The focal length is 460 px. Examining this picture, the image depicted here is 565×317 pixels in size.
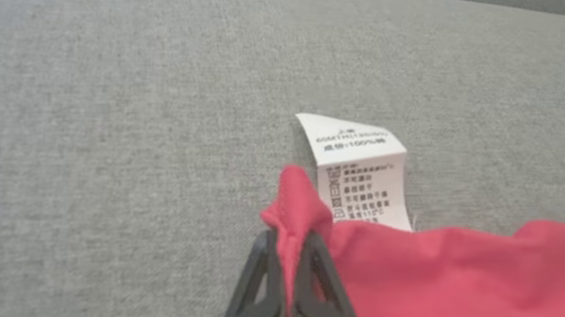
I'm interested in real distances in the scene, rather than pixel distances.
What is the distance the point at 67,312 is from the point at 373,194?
0.086 meters

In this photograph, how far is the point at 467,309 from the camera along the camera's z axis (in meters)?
0.116

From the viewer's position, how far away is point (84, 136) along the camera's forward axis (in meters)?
0.138

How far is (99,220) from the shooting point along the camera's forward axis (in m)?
0.118

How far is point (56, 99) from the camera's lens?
0.481 feet

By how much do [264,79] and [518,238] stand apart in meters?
0.101

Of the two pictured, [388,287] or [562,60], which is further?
[562,60]

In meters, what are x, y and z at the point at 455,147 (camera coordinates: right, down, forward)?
(0.062, -0.004, 0.163)

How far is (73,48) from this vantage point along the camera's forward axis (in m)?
0.167

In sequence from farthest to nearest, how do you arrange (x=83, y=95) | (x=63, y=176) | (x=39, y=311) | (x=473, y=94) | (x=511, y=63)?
1. (x=511, y=63)
2. (x=473, y=94)
3. (x=83, y=95)
4. (x=63, y=176)
5. (x=39, y=311)

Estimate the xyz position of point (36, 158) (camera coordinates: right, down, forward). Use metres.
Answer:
(-0.069, 0.000, 0.128)

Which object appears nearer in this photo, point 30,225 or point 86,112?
point 30,225

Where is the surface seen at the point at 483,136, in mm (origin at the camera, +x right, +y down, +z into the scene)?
(75, -8, 171)

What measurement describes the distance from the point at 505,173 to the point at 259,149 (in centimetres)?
8.6

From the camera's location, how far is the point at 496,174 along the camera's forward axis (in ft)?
0.514

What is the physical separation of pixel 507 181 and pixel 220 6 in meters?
0.138

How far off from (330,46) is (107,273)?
13.4cm

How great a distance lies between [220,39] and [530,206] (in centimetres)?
12.9

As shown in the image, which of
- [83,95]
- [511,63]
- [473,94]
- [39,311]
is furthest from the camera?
[511,63]

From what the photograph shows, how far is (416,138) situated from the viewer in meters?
0.162

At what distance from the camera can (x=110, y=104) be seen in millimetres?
149

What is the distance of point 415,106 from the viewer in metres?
0.177
